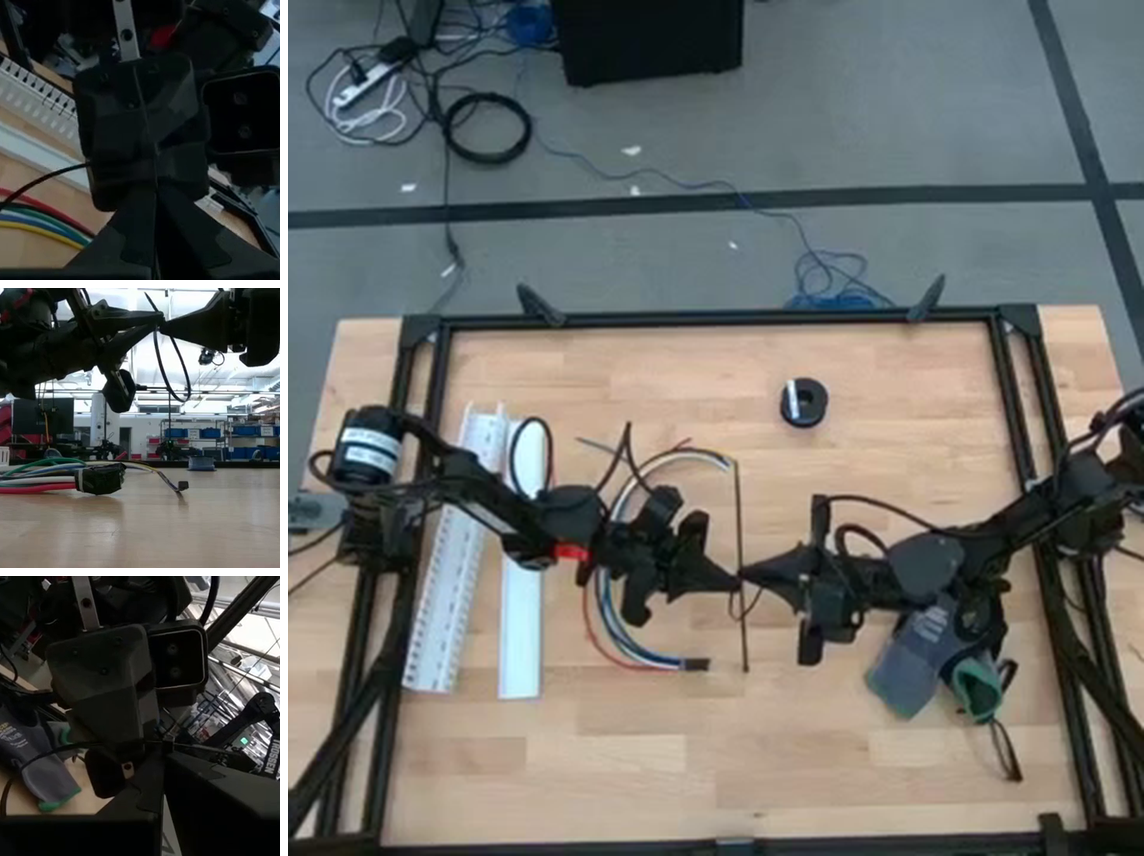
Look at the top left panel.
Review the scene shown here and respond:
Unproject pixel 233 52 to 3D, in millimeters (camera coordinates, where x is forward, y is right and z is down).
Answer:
(231, 62, -58)

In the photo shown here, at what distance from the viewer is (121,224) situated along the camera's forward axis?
0.075 m

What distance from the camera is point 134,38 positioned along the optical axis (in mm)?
176

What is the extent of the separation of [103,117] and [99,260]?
0.100m

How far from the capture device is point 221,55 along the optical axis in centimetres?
23.0

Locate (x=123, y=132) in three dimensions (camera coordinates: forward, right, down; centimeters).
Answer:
(14.2, -0.7, -0.3)

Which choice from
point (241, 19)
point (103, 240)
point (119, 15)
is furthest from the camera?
point (241, 19)

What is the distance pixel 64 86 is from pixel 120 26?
0.489 meters

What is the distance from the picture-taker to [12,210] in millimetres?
315

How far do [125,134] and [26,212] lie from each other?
0.224 meters

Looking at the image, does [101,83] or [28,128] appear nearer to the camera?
[101,83]

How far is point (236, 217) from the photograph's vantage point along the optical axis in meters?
0.684

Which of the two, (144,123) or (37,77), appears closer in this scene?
(144,123)

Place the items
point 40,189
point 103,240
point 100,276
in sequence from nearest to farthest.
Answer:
point 100,276, point 103,240, point 40,189

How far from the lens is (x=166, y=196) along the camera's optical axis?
9.4cm

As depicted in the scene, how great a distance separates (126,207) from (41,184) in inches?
12.57

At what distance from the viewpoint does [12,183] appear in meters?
0.354

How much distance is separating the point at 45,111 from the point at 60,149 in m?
0.060

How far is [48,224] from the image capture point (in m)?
0.331

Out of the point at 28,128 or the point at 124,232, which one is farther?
the point at 28,128

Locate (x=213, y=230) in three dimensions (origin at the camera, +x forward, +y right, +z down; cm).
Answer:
(7.3, 1.5, 1.9)

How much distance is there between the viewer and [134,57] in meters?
0.175

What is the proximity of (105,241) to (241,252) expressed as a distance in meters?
0.026
